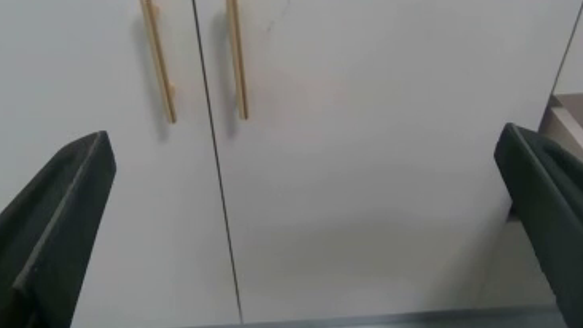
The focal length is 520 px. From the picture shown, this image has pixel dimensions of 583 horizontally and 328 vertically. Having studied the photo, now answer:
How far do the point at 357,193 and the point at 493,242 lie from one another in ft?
0.816

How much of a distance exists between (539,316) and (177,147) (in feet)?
2.566

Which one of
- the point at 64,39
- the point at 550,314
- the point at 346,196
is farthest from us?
the point at 550,314

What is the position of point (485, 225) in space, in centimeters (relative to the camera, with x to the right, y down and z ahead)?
(27.7, 8.8, 75.8)

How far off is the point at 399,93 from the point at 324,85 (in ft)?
0.285

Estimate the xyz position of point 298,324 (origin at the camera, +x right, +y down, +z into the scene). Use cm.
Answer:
(1.2, 29.9, 97.0)

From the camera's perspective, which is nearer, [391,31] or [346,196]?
[391,31]

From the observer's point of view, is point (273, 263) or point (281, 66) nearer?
point (281, 66)

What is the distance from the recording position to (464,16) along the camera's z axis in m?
0.533

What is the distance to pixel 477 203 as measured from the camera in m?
0.724

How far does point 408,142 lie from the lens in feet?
2.095

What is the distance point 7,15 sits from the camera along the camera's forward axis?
47.7 cm

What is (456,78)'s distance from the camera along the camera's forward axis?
0.584 m

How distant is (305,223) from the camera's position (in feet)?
2.347

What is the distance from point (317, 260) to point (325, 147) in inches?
8.49

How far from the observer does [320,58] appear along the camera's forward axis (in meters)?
0.547

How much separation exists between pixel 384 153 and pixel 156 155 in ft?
0.906

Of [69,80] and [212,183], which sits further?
[212,183]

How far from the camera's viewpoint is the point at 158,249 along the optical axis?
719 millimetres

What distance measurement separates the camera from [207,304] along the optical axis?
0.816 meters

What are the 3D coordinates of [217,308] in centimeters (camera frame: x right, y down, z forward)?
(-11.9, 23.0, 82.4)

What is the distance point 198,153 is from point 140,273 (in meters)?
0.244

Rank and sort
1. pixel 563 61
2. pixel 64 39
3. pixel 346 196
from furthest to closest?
pixel 346 196
pixel 563 61
pixel 64 39
